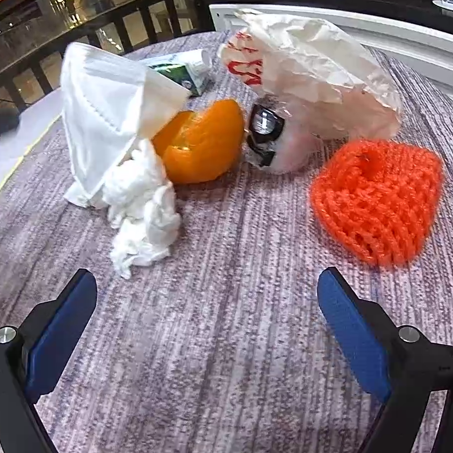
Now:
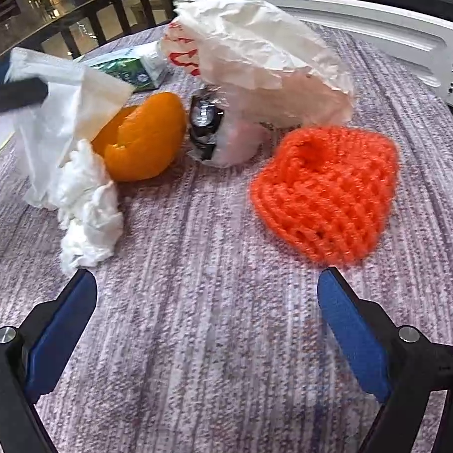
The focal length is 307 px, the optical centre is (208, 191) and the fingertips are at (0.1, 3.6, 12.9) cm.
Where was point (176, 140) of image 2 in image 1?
[236, 145]
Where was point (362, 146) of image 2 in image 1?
[409, 159]
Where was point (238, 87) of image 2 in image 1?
[299, 98]
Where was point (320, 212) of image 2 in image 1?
[378, 217]
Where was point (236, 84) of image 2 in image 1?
[297, 96]
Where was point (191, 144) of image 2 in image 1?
[250, 150]
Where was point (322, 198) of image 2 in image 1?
[380, 203]
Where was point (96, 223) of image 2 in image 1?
[159, 222]
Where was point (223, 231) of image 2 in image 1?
[279, 235]
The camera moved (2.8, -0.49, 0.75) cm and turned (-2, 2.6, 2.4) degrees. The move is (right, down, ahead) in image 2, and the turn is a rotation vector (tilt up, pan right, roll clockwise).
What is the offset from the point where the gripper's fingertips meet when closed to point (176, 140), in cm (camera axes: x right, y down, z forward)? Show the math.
Match in image 1: (236, 145)
Lens distortion: small
Without the rotation = (236, 145) rotated by (2, -2.6, -2.4) degrees = (220, 133)
Parallax in x = 220 - 176 = 44 px
Pixels from centre = 220 - 208 = 12 px
Depth = (focal length * move right - pixels from centre * move ahead) / parallax = (307 * 2.8 - 12 * 0.75) / 44 = (859.6 - 9) / 44 = 850.6 / 44 = 19.3 cm
Right of the camera = (x - centre x) * depth / focal length = (176 - 208) * 19.3 / 307 = -2.0 cm
Down from the camera = (y - centre y) * depth / focal length = (140 - 191) * 19.3 / 307 = -3.2 cm
Offset = (right, down, depth) - fingertips = (-2.0, -3.2, 19.3) - (0.1, 3.6, 12.9) = (-2.1, -6.8, 6.4) cm
Between the fingers? no
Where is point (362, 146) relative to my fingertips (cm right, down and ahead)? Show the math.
Match in image 1: (409, 159)
Lens distortion: too large to triangulate
Depth by eye ~ 13.6 cm
Right of the camera ~ 7.5 cm
Down from the camera ~ -2.2 cm
Offset = (right, down, depth) - fingertips = (7.5, -2.2, 13.6) - (0.1, 3.6, 12.9) = (7.4, -5.8, 0.7) cm
Between the fingers? no
